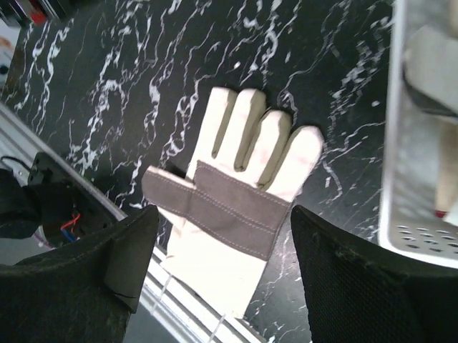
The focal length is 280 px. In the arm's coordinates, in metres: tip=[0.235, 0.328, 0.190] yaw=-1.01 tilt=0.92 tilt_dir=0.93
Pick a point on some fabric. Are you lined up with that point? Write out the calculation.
Fabric: pixel (248, 169)
Going straight down, the gripper lands at: (294, 188)
Gap right in the picture: about -0.050 m
Gap up in the picture: about 0.020 m
Picture right, in the arm's axes = (cos(yaw), sin(yaw)) = (cos(-1.01), sin(-1.01)) = (0.532, -0.847)
Picture up, in the arm's axes = (-sin(yaw), cos(yaw)) = (0.847, 0.532)
Move = gap right * picture right + gap up * picture up = -0.050 * (0.532, -0.847) + 0.020 * (0.847, 0.532) = (-0.010, 0.053) m
Target = tip + move = (0.235, 0.328) + (-0.010, 0.053) = (0.225, 0.381) m
Distance to move = sqrt((-0.010)^2 + 0.053^2) = 0.054 m
Lined up (within 0.02 m)? 0.054 >= 0.02, so no
